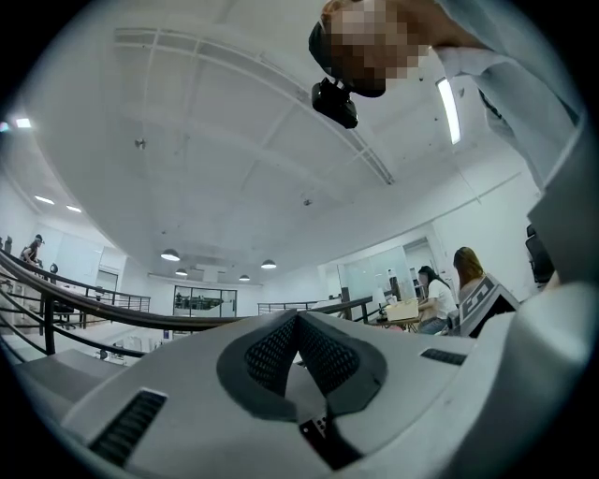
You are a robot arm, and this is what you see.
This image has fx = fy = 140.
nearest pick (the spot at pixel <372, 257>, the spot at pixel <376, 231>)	The spot at pixel <376, 231>
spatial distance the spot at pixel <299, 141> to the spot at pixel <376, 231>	2.58 meters
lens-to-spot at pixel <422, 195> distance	2.39 meters
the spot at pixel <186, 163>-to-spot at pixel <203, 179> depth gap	0.45 meters
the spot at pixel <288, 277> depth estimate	5.72 meters
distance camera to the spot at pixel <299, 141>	2.17 meters
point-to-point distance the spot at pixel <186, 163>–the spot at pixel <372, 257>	5.98 meters
